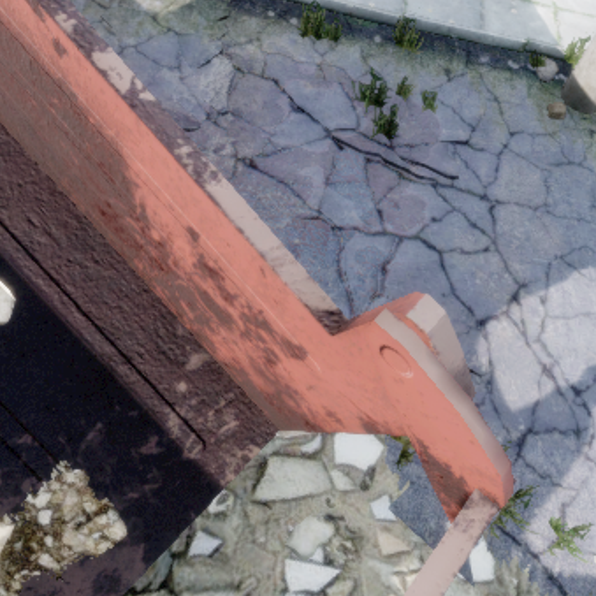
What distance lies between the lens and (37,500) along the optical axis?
2451 millimetres

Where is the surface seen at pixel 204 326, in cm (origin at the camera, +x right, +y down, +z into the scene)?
(-37, 11, 247)

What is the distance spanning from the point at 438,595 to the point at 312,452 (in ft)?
9.45

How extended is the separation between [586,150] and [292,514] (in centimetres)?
471

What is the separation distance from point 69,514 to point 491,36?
6.24m

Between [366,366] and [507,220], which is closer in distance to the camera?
[366,366]

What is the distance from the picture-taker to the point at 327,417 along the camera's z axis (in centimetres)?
205

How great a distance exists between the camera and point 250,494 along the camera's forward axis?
12.4 feet

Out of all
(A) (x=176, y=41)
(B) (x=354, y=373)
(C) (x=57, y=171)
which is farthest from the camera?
(A) (x=176, y=41)

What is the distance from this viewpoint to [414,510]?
13.0 ft

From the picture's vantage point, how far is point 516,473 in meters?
4.15

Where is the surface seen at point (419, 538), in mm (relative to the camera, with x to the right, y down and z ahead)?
(842, 1596, 3860)

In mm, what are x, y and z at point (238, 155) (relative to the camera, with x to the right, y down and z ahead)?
(-524, -1350, 5290)

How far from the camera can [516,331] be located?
464 cm

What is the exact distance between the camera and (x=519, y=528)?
157 inches

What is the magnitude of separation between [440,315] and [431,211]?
13.8 feet

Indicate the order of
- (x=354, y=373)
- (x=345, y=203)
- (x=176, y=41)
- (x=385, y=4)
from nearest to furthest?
(x=354, y=373), (x=345, y=203), (x=176, y=41), (x=385, y=4)

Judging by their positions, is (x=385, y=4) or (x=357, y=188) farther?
(x=385, y=4)

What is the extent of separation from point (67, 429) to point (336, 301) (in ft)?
8.32

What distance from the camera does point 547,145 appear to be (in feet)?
18.4

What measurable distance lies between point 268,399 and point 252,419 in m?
0.28

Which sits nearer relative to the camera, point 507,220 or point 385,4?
point 507,220

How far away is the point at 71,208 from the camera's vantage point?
8.91ft
